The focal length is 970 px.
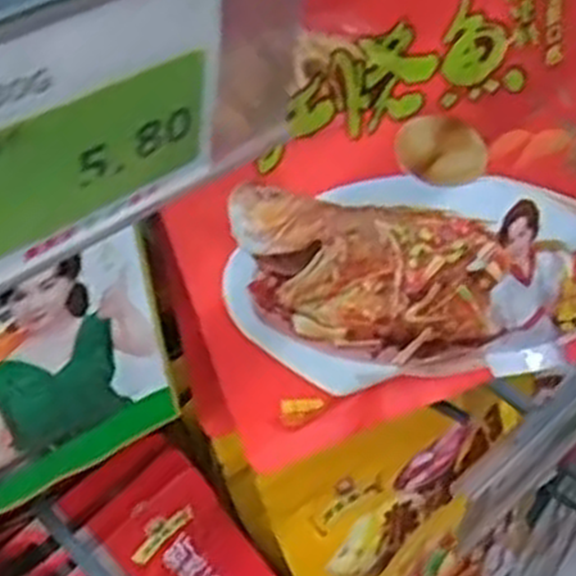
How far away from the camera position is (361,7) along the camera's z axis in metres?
0.289

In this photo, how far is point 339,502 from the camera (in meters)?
0.442

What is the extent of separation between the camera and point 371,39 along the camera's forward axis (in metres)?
0.296

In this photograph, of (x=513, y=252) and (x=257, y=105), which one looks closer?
(x=257, y=105)

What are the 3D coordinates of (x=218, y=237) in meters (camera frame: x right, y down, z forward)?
(-0.023, -0.017, 0.327)

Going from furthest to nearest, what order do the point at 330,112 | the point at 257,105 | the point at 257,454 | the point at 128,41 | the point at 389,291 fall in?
the point at 257,454, the point at 389,291, the point at 330,112, the point at 257,105, the point at 128,41

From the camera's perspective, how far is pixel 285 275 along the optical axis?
0.335 meters

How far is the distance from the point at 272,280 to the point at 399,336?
0.052 meters

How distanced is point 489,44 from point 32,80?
0.710ft

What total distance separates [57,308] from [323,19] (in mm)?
115

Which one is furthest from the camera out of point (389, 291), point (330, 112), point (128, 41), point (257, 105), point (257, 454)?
point (257, 454)

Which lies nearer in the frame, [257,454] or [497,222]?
[497,222]

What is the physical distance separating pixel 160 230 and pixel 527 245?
0.439ft

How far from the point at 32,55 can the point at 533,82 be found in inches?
9.05

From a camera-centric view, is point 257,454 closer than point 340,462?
Yes

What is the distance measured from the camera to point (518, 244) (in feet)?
1.147

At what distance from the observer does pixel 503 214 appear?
33.8 centimetres

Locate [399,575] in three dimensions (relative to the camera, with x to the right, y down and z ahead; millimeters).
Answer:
(57, 145, 495)

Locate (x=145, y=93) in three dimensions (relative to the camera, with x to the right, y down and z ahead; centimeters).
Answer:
(-2.0, -2.8, 13.8)

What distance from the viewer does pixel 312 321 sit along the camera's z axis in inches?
13.60

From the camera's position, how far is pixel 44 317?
0.273 m

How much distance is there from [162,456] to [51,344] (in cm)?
13.0

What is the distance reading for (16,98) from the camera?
12.2 centimetres
